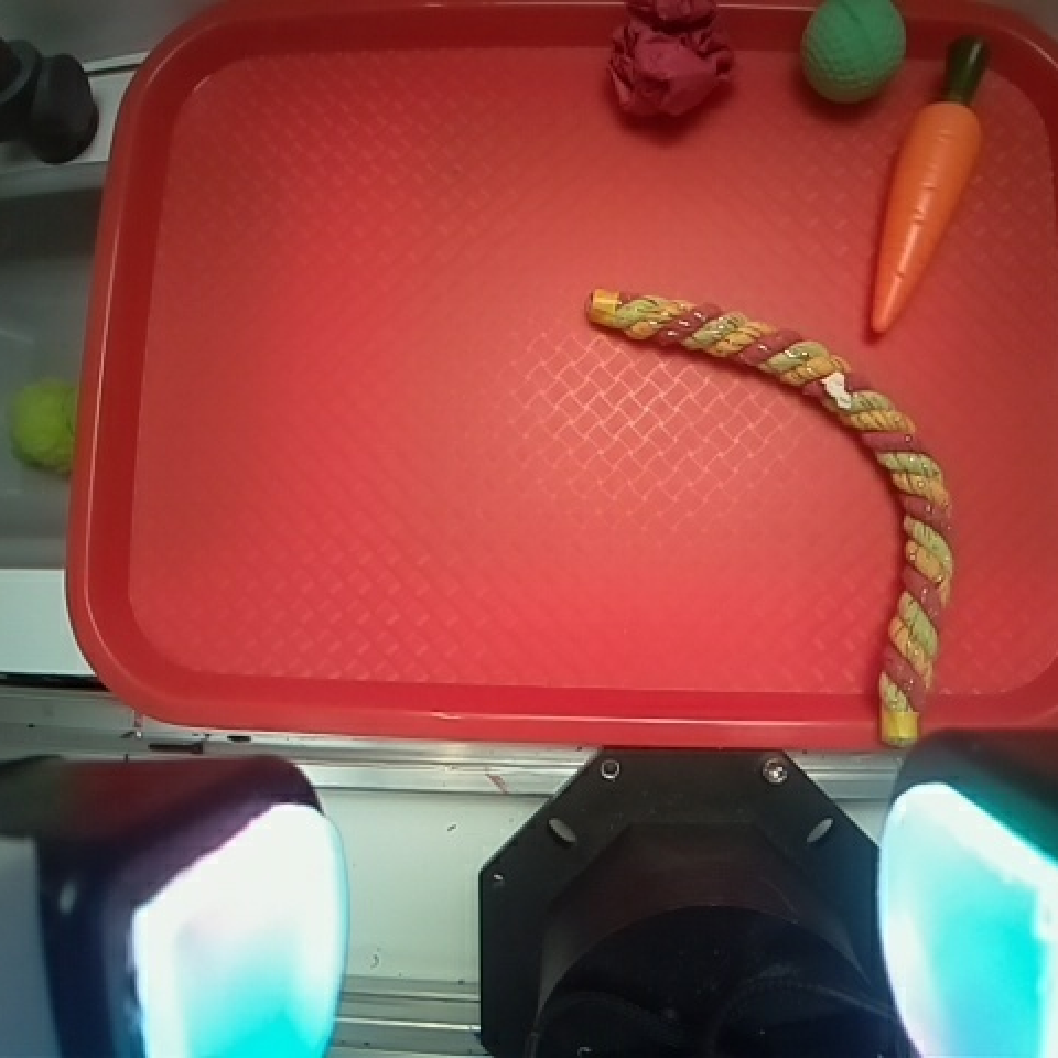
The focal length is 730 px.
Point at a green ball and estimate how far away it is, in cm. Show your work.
Location: (854, 47)
Opposite edges: (801, 51), (904, 51)
Span in pixels = 904 - 801 = 103 px
Real span ≈ 4.0 cm
Depth = focal length · real span / span in pixels = 730 · 4.0 / 103 = 28.3 cm
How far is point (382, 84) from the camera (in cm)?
30.3
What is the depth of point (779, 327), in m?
0.289
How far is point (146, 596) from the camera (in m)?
0.289
